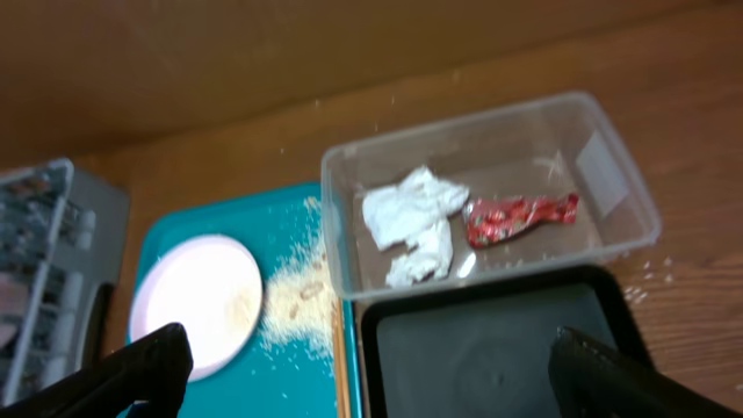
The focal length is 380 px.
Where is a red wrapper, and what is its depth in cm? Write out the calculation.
Location: (496, 218)
Edge pixels: (467, 225), (575, 204)
Size in the image = sqrt((575 - 467)^2 + (225 - 204)^2) = 110 px
Actual size: about 13.0 cm
Distance = focal length * actual size / size in the image = 380 * 13.0 / 110 = 44.9 cm
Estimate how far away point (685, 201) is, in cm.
43.8
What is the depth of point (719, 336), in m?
0.372
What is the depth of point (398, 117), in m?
0.583
